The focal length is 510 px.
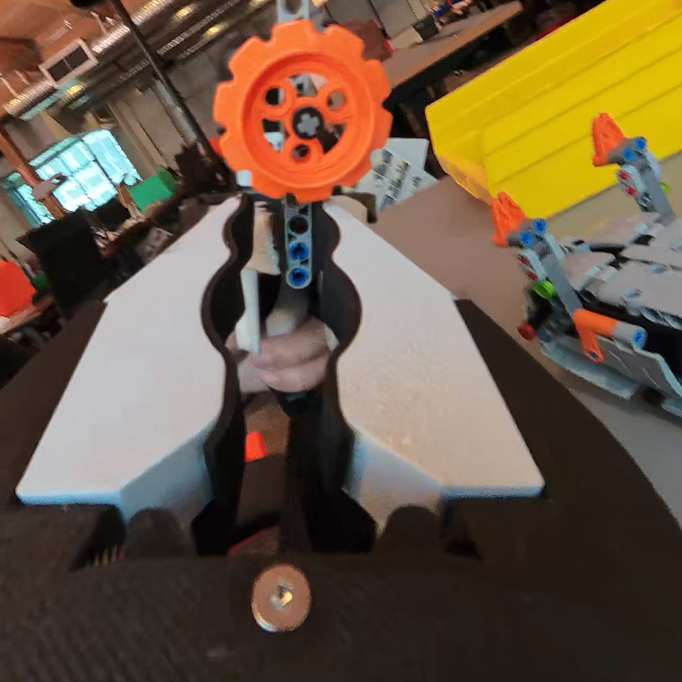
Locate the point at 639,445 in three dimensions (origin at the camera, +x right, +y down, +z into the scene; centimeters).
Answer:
(12.3, 3.9, 24.1)

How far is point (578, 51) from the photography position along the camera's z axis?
1.744ft

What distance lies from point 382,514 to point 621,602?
0.096 feet

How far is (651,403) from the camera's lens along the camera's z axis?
0.818 ft

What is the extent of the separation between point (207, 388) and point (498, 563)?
4.4 cm

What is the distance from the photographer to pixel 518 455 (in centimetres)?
7.5

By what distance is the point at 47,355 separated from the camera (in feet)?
0.263

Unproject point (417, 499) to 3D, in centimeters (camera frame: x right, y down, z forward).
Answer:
(0.9, 1.9, 7.1)

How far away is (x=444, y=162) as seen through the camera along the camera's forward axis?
56.4cm

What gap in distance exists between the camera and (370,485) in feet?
0.251

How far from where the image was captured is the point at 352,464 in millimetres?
76

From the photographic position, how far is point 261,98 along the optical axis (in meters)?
0.092

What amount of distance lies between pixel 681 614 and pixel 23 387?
0.086 meters

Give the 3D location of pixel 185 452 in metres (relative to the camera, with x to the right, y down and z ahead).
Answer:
(-0.021, 0.014, 0.070)

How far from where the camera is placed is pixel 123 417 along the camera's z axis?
0.241 feet
